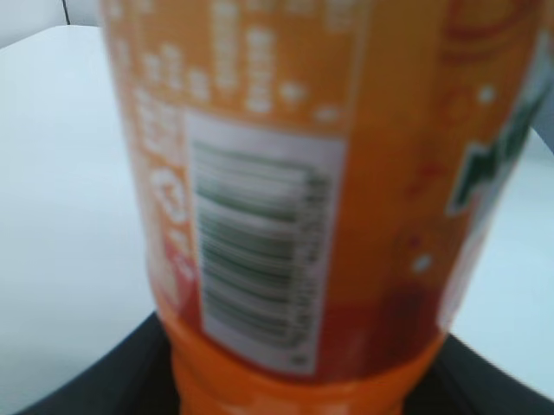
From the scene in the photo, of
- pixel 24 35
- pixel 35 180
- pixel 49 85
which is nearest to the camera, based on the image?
pixel 35 180

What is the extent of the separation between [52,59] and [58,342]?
34.8 cm

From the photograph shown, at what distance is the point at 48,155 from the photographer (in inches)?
12.31

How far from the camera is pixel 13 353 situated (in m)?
0.193

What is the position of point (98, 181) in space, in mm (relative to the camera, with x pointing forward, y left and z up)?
(297, 126, 10)

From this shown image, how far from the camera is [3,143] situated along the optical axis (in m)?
0.317

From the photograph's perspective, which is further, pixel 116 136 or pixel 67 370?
pixel 116 136

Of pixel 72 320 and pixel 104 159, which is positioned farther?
pixel 104 159

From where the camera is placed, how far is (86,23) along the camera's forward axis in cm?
59.8

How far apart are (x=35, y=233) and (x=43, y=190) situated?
0.041 metres

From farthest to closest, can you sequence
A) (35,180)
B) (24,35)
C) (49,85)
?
(24,35), (49,85), (35,180)

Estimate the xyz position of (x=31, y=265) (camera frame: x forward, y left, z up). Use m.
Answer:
(0.233, 0.135, -0.038)

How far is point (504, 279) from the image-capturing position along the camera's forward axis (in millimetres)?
238

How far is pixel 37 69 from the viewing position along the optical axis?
42.1cm

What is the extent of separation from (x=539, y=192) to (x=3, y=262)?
13.86 inches

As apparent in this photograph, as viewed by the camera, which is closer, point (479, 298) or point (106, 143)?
point (479, 298)

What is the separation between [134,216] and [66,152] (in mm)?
91

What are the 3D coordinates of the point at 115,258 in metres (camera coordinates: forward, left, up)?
(0.244, 0.094, -0.036)

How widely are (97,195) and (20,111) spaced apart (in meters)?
0.136

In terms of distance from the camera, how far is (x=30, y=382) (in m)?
0.183

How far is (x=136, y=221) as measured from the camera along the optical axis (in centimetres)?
27.1

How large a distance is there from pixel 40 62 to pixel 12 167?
188mm

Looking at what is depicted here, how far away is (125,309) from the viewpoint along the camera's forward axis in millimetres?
217
